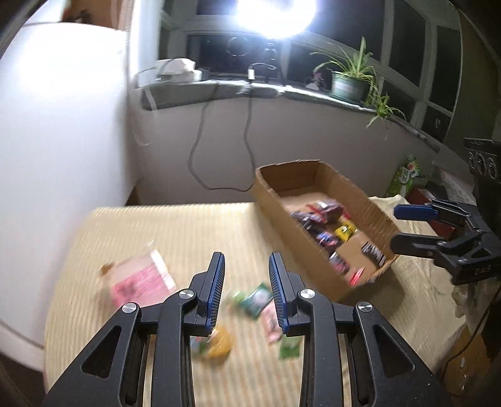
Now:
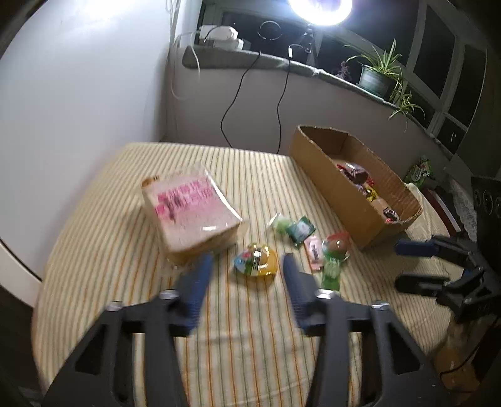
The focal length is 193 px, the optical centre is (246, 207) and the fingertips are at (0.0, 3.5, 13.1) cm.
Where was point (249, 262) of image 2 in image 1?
[202, 344]
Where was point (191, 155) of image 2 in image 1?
[149, 221]
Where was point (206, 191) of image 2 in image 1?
[154, 280]
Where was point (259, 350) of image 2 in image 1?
out of view
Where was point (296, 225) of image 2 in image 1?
[252, 296]
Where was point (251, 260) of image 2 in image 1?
[204, 342]
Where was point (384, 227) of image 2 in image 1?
[350, 290]
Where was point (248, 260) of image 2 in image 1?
[201, 342]
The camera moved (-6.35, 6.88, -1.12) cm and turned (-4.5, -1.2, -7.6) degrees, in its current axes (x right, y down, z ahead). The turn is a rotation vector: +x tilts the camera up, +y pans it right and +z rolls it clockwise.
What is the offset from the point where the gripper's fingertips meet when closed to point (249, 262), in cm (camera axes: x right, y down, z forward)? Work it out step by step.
In image 1: (202, 344)
Lens distortion: too large to triangulate
Depth by eye: about 18.2 cm
Right of the camera = (x - centre x) * depth / focal length = (249 - 246) * 18.2 / 193 = 0.3 cm
Down from the camera = (y - centre y) * depth / focal length = (262 - 207) * 18.2 / 193 = 5.2 cm
Offset = (right, down, depth) - fingertips = (0.3, 5.2, 18.2) - (0.0, 3.5, 13.1) = (0.3, 1.7, 5.1) cm
Would the fingertips close on that exact spot? no
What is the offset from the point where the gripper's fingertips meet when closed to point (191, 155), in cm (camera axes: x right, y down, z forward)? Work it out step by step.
In image 1: (149, 221)
Lens distortion: too large to triangulate
Depth by eye: about 31.5 cm
Right of the camera: about -9.6 cm
Down from the camera: about -9.1 cm
Offset = (right, down, depth) - fingertips = (-9.6, -9.1, 31.5) - (0.0, 3.5, 13.1) = (-9.6, -12.6, 18.4) cm
Would the fingertips close on that exact spot? no
